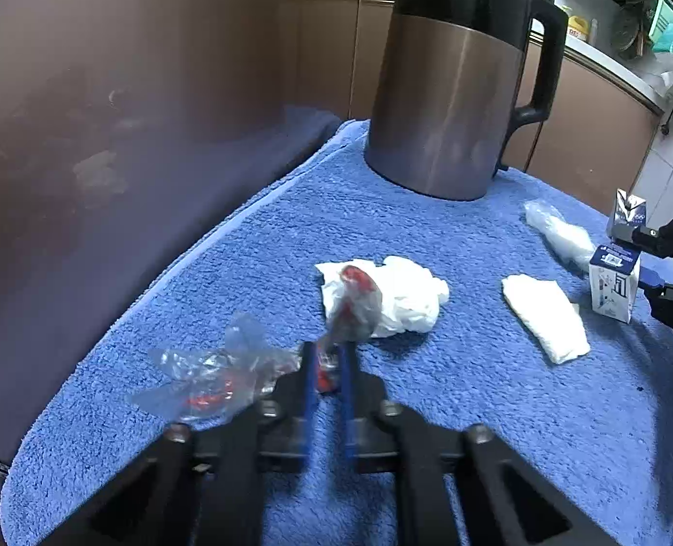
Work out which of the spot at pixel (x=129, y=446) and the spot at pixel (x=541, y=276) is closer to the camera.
spot at pixel (x=129, y=446)
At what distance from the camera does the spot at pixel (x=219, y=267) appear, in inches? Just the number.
7.2
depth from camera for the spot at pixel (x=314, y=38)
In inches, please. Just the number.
9.4
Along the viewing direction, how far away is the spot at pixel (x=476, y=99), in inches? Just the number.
8.0
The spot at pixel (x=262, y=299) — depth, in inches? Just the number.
6.6
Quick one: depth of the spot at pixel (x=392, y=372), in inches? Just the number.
5.6
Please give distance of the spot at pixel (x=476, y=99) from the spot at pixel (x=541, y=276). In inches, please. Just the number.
6.2
